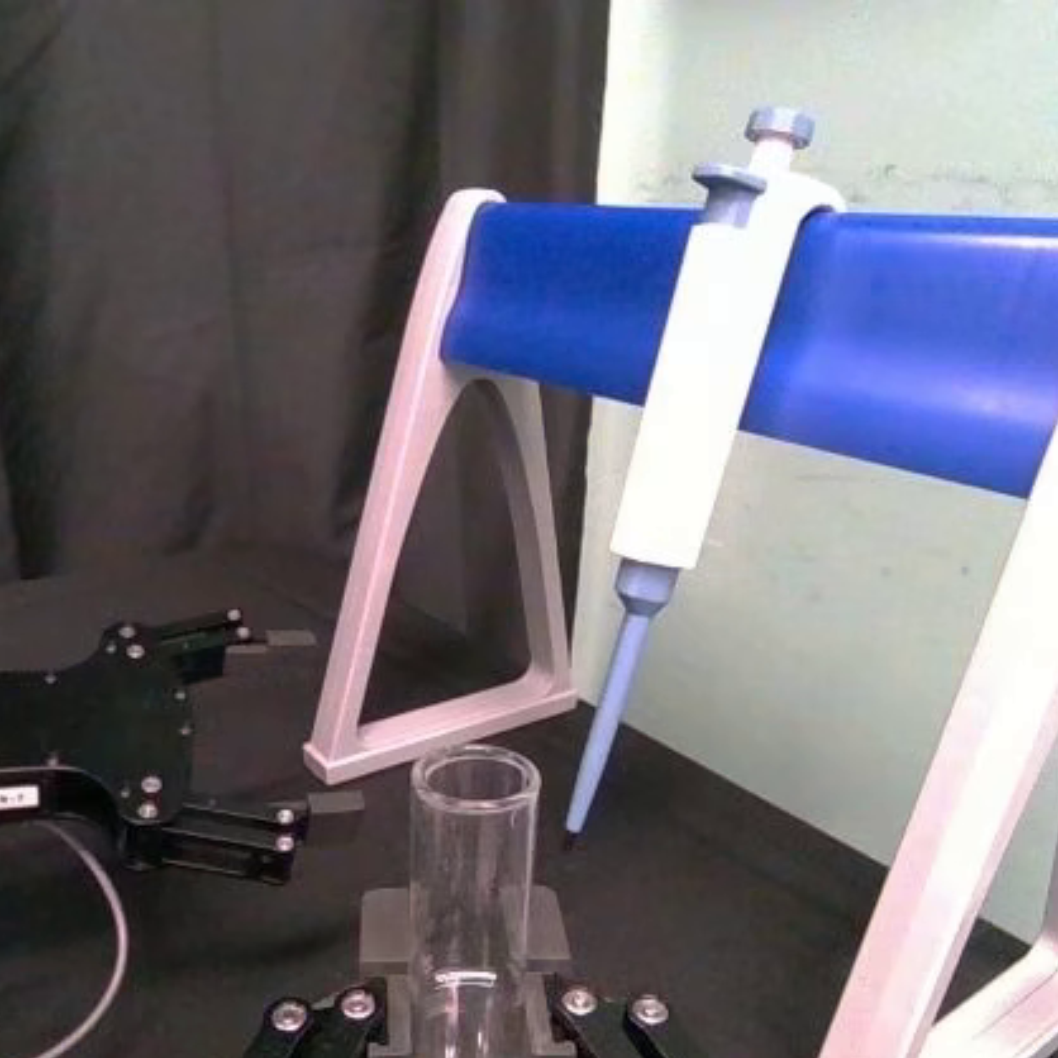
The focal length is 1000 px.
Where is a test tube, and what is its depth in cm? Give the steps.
Location: (472, 790)
Edges: (413, 932), (525, 932)
Span in pixels = 525 − 413 = 112 px
True span ≈ 1.6 cm
Depth = focal length × true span ÷ span in pixels = 1000 × 1.6 ÷ 112 = 14.3 cm
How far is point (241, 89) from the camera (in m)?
0.682
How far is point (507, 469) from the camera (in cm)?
51.0
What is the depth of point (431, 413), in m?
0.455
